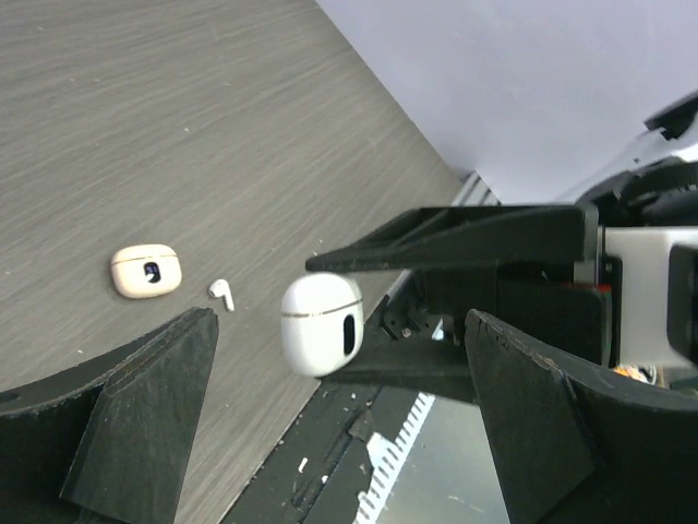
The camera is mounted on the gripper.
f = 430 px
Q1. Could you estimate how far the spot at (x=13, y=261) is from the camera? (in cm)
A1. 32.0 centimetres.

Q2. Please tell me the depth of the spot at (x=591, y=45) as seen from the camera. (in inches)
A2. 22.6 inches.

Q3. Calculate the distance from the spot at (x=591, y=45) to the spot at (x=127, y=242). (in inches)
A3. 24.7 inches.

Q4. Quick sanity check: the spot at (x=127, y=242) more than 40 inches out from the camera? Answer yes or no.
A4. No.

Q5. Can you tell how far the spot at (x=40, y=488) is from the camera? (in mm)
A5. 65 millimetres.

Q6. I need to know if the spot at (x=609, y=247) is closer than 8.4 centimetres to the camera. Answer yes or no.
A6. No.

